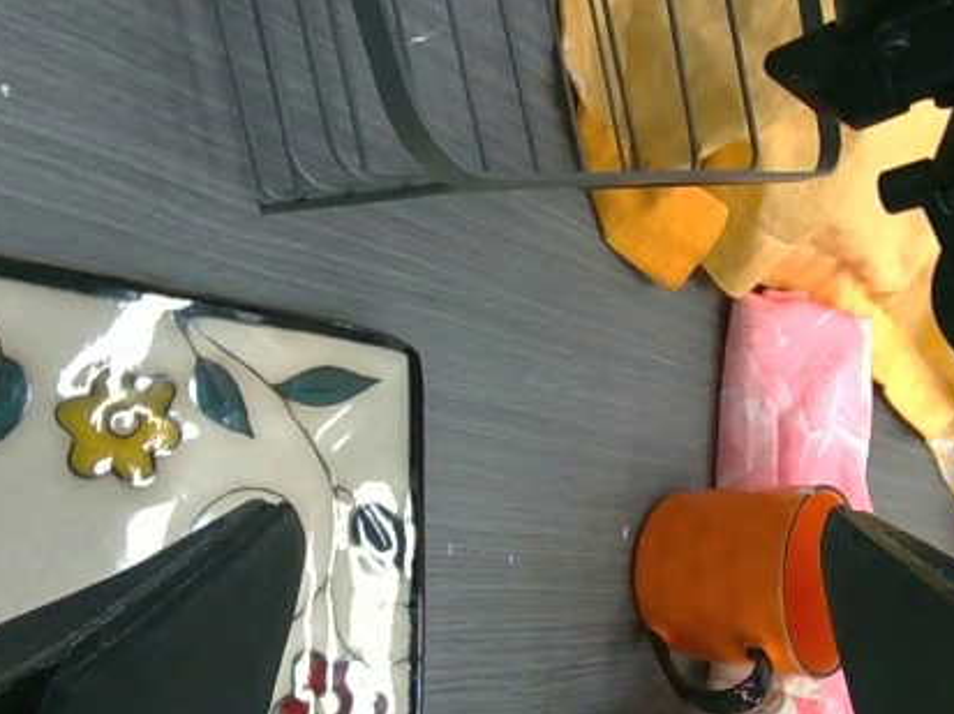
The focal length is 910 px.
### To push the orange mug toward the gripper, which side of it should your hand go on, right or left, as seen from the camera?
right

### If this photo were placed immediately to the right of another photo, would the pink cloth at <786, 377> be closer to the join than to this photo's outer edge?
no

